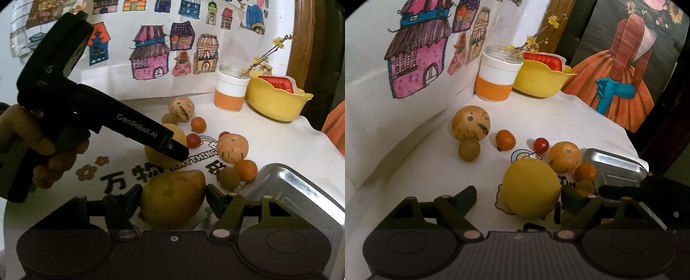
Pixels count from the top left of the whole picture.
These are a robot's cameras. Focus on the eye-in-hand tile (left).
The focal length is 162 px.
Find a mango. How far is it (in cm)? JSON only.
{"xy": [172, 198], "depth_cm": 11.5}
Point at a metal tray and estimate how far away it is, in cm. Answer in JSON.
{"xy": [297, 189], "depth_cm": 18.7}
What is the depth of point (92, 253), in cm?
4.1
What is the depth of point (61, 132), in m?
0.103
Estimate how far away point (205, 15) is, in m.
0.253
